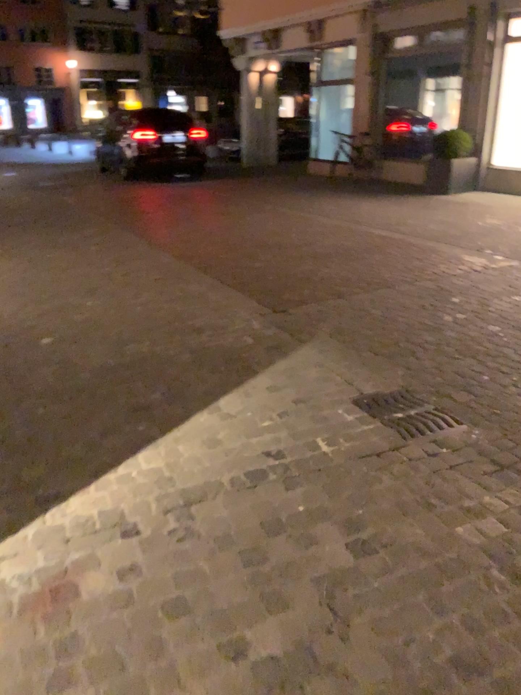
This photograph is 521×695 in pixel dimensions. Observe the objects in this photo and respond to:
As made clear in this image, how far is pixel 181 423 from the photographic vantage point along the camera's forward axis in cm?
278

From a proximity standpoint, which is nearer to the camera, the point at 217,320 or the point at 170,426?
the point at 170,426

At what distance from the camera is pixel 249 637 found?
63.0 inches

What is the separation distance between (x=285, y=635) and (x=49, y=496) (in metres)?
1.09

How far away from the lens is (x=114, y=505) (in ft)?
7.09

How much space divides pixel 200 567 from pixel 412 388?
1704 mm

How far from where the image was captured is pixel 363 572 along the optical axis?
1.83 m

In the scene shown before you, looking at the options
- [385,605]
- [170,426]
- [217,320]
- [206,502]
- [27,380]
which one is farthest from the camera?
[217,320]

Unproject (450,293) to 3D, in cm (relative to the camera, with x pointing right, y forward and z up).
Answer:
(151, 461, 37)

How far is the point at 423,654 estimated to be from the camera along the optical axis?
1.55 m

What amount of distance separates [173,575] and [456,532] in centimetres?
97

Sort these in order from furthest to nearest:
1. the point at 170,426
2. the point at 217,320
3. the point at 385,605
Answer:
the point at 217,320 → the point at 170,426 → the point at 385,605

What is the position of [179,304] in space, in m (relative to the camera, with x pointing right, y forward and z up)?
(-0.64, 4.61, 0.28)

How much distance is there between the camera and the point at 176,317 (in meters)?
4.30

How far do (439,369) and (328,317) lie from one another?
42.8 inches

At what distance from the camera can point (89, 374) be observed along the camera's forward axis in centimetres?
333

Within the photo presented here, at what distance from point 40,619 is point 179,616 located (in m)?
0.40

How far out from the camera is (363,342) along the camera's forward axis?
12.4ft

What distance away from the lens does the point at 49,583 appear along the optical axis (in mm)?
1791

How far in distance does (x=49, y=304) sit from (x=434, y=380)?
3.04 meters

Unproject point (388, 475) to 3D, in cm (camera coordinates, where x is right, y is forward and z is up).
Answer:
(52, 236, -55)

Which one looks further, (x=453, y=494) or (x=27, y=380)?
(x=27, y=380)

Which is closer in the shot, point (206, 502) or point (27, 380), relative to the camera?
point (206, 502)
